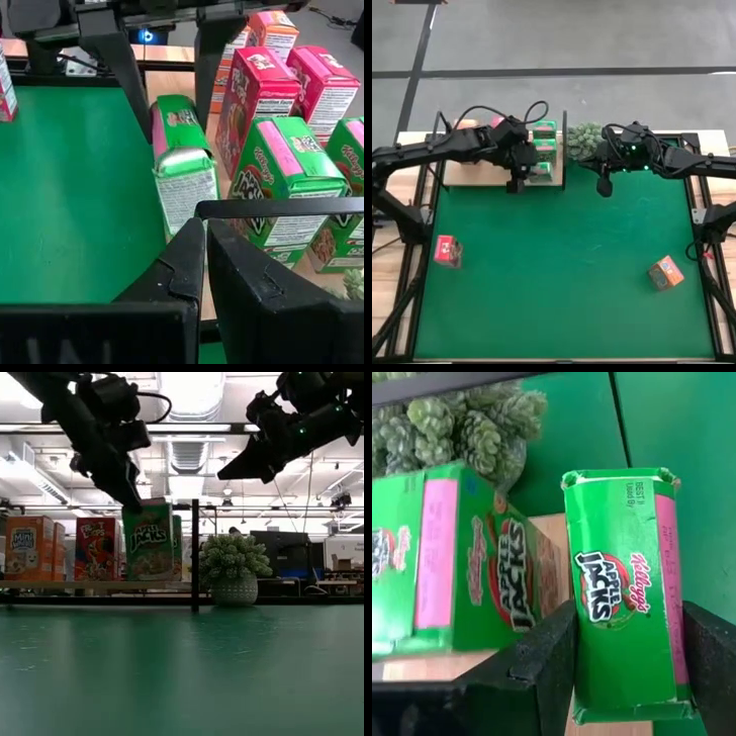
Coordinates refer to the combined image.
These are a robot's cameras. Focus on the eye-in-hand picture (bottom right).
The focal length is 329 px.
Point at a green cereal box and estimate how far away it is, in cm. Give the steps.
Position in the image: (626, 588)
Opposite edges: (574, 598), (681, 591)
Apparent span = √((681 - 574)² + (598 - 591)²) = 107 px
True span ≈ 3.0 cm
Depth = focal length × true span / apparent span = 329 × 3.0 / 107 = 9.2 cm
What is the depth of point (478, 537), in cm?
13.2
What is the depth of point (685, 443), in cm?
28.9
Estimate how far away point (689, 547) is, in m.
0.265
